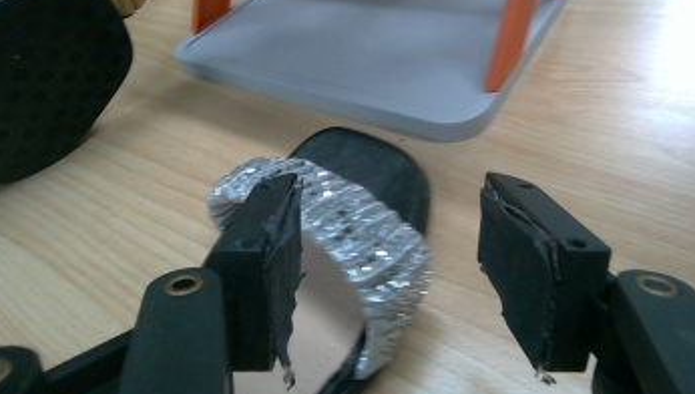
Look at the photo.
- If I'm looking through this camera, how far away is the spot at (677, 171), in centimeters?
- Roughly 17.7 cm.
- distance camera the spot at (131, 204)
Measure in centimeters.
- Roughly 23.3 cm.
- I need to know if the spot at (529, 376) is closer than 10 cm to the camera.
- Nope.
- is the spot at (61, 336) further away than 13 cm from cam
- Yep.
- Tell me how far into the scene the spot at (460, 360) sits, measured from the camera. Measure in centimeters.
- Roughly 14.6 cm.
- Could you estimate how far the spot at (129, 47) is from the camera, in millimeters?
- Roughly 263 mm.
